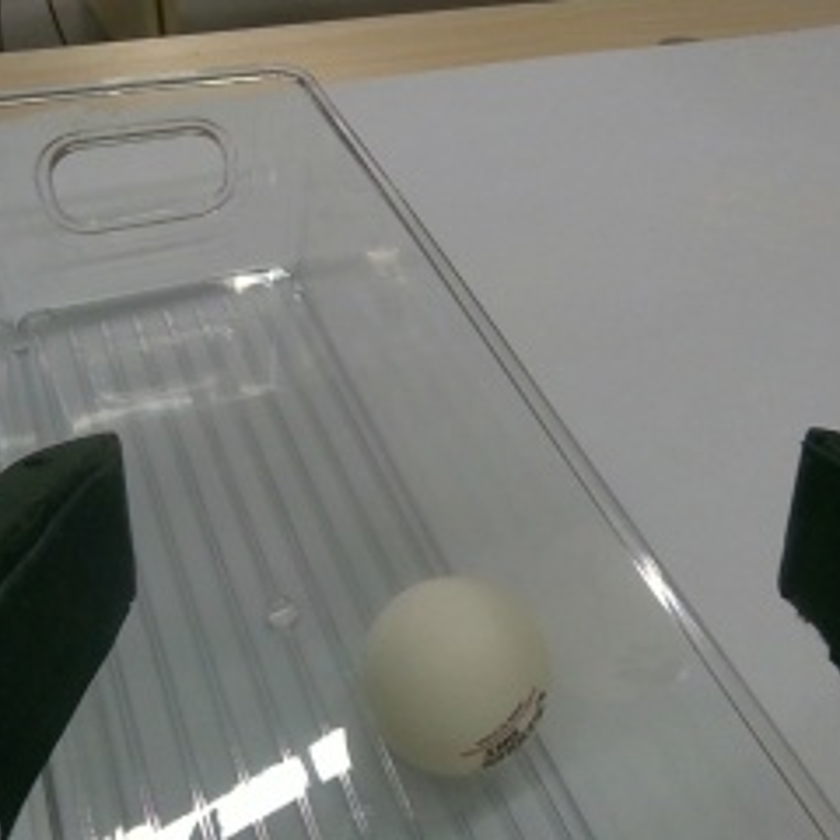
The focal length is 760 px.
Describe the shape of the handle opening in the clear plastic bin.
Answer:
The handle opening is a wide oval with rounded ends.
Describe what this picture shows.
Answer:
A white ping-pong ball with printed markings sits in a clear plastic bin on a white surface, with two dark gripper fingers at the sides of the view.
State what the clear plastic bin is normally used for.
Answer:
Storing and organizing items
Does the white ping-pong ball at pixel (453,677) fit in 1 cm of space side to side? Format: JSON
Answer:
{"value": false}
